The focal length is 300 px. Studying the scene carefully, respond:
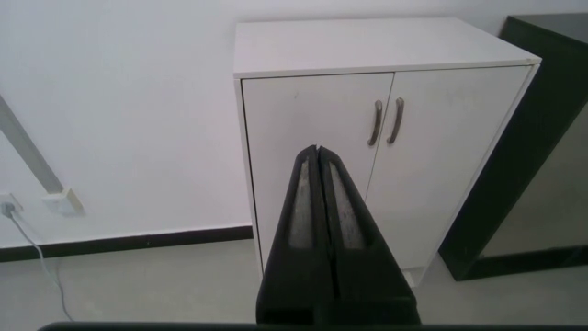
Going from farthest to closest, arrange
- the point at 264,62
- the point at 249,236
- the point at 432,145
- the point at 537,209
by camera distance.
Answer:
1. the point at 249,236
2. the point at 537,209
3. the point at 432,145
4. the point at 264,62

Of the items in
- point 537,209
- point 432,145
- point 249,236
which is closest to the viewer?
point 432,145

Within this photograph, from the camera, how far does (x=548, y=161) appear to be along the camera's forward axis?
2.101ft

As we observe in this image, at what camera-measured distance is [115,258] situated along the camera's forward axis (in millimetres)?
1010

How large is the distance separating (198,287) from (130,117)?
0.556 meters

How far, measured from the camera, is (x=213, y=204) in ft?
3.157

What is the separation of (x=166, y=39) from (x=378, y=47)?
433 mm

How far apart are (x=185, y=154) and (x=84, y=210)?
0.382 metres

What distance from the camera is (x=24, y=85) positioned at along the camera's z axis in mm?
646

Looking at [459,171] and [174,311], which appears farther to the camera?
[174,311]

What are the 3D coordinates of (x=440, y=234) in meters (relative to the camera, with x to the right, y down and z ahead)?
(0.374, 0.170, 0.767)

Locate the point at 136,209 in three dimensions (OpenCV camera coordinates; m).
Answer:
(-0.488, 0.127, 0.926)

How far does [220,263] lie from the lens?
1.006m

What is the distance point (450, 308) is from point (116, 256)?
43.49 inches

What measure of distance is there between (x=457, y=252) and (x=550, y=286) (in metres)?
0.363

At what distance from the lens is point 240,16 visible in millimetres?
620

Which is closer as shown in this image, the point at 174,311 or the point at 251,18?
the point at 251,18

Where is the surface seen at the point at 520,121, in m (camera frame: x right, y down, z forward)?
(0.515, -0.105, 0.683)

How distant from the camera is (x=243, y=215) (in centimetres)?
101.2

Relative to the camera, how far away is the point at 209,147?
81.3 centimetres

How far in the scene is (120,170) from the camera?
824mm

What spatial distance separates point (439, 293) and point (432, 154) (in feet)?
1.969

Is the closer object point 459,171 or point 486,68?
point 486,68
